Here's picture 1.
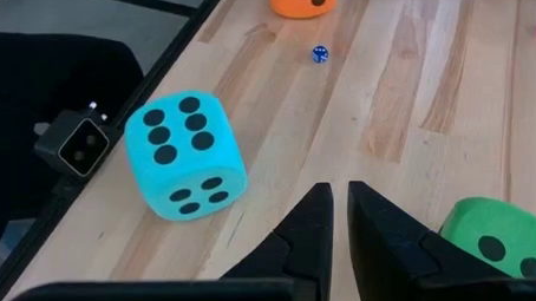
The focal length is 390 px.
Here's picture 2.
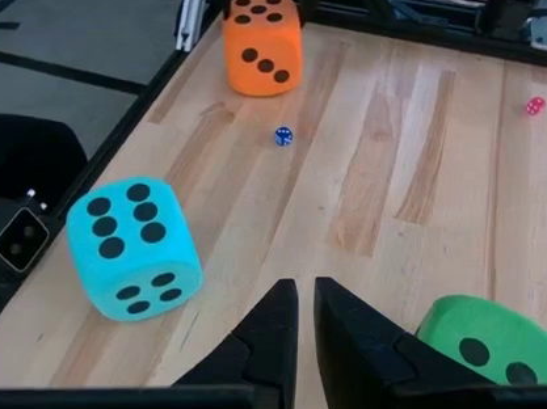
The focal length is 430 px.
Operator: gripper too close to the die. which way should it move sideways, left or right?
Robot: right
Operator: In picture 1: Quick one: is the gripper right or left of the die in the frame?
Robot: right
